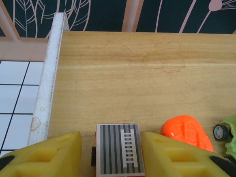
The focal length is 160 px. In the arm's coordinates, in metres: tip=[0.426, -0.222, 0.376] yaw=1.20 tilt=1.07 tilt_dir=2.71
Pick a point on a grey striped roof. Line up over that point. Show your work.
Grey striped roof: at (120, 149)
Where the gripper would land: (110, 140)
Offset right in the picture ≈ 0.005 m
Offset up in the picture ≈ -0.005 m
Picture right, in the arm's axes = (cos(yaw), sin(yaw)) = (cos(1.20), sin(1.20)) = (0.362, 0.932)
Picture up, in the arm's axes = (-sin(yaw), cos(yaw)) = (-0.932, 0.362)
Move = offset right × picture right + offset up × picture up = 0.005 × (0.362, 0.932) + (-0.005) × (-0.932, 0.362) = (0.006, 0.003) m
Target = tip + move = (0.426, -0.222) + (0.006, 0.003) = (0.432, -0.219) m
Length of the move = √(0.006² + 0.003²) = 0.007 m
Already lined up (within 0.02 m)? 0.007 < 0.02, so yes
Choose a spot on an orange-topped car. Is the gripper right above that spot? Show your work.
Orange-topped car: at (185, 132)
Where the gripper would land: (110, 140)
Offset right in the picture ≈ 0.044 m
Offset up in the picture ≈ 0.004 m
Picture right, in the arm's axes = (cos(yaw), sin(yaw)) = (cos(1.20), sin(1.20)) = (0.362, 0.932)
Picture up, in the arm's axes = (-sin(yaw), cos(yaw)) = (-0.932, 0.362)
Move = offset right × picture right + offset up × picture up = 0.044 × (0.362, 0.932) + 0.004 × (-0.932, 0.362) = (0.012, 0.042) m
Target = tip + move = (0.426, -0.222) + (0.012, 0.042) = (0.438, -0.180) m
Length of the move = √(0.012² + 0.042²) = 0.044 m
Lined up (within 0.02 m)? 0.044 ≥ 0.02, so no
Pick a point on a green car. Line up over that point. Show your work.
Green car: at (229, 141)
Where the gripper would land: (110, 140)
Offset right in the picture ≈ 0.095 m
Offset up in the picture ≈ 0.007 m
Picture right, in the arm's axes = (cos(yaw), sin(yaw)) = (cos(1.20), sin(1.20)) = (0.362, 0.932)
Picture up, in the arm's axes = (-sin(yaw), cos(yaw)) = (-0.932, 0.362)
Move = offset right × picture right + offset up × picture up = 0.095 × (0.362, 0.932) + 0.007 × (-0.932, 0.362) = (0.028, 0.091) m
Target = tip + move = (0.426, -0.222) + (0.028, 0.091) = (0.454, -0.131) m
Length of the move = √(0.028² + 0.091²) = 0.095 m
Already lined up (within 0.02 m)? 0.095 ≥ 0.02, so no
